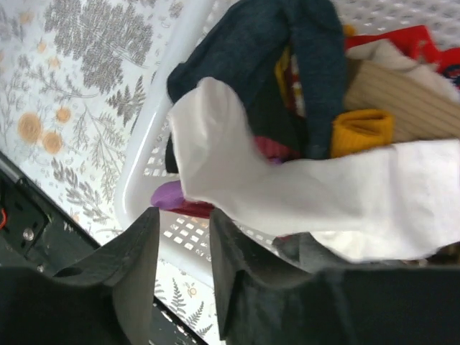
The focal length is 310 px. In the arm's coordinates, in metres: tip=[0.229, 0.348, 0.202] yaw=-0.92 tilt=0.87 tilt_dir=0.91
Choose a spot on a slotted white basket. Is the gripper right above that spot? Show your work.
Slotted white basket: at (455, 18)
Spot straight below the gripper: (210, 200)
Error right in the image ~ 0.158 m
Error up in the image ~ 0.122 m
Image right, in the arm's axes = (cos(yaw), sin(yaw)) = (cos(-0.92), sin(-0.92)) = (0.606, -0.796)
Image up, in the arm's axes = (-sin(yaw), cos(yaw)) = (0.796, 0.606)
Move = error right * image right + error up * image up = 0.158 * (0.606, -0.796) + 0.122 * (0.796, 0.606) = (0.193, -0.052) m
New position = tip + move = (0.229, 0.348) + (0.193, -0.052) = (0.422, 0.296) m
Distance to move = sqrt(0.193**2 + (-0.052)**2) = 0.200 m
Lined up (within 0.02 m)? 0.200 >= 0.02, so no
